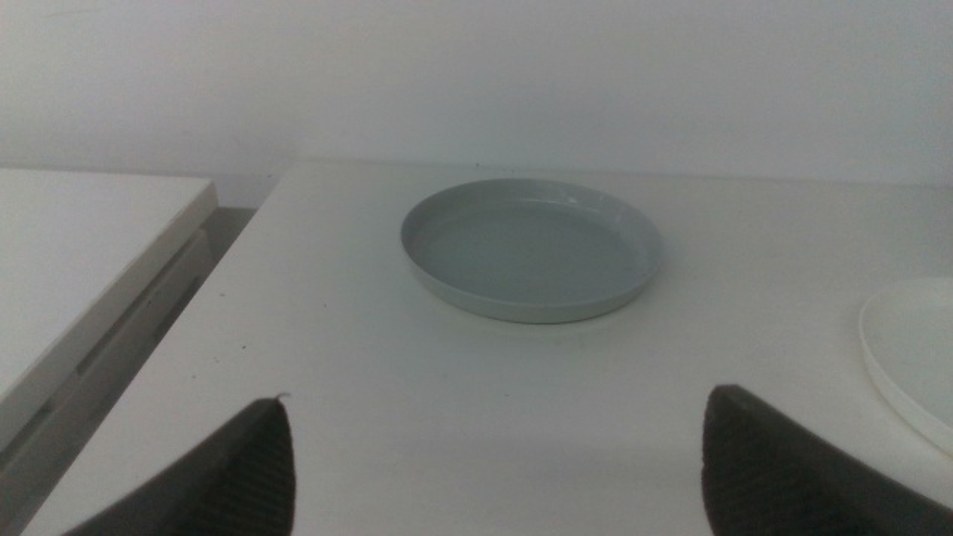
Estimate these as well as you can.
Operator: Should you shift left or right to be lined up with the white bowl at [910, 355]?
Robot: Looks like right.
Operator: Should you shift left or right to be lined up with the grey bowl at [532, 247]?
Robot: Looks like right.
Operator: How far is the grey bowl at [532, 247] from me, looking through this camera?
Robot: That's 48.6 centimetres.
Operator: Report the distance the white bowl at [910, 355] lies ahead of the fingertips along the gripper's heading.
Robot: That'd be 24.3 centimetres.
